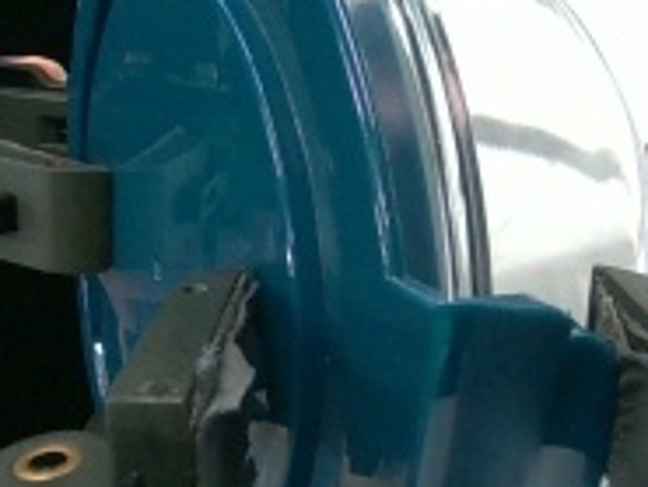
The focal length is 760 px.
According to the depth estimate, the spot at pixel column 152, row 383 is 6.8 cm from the camera.
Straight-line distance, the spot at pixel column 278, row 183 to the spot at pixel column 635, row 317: 4.4 cm.
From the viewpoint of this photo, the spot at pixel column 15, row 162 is 16.7 cm away.
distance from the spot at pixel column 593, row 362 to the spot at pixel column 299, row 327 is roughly 3.3 cm
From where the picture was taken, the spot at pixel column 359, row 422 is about 8.2 cm away.
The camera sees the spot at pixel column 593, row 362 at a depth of 8.1 cm.
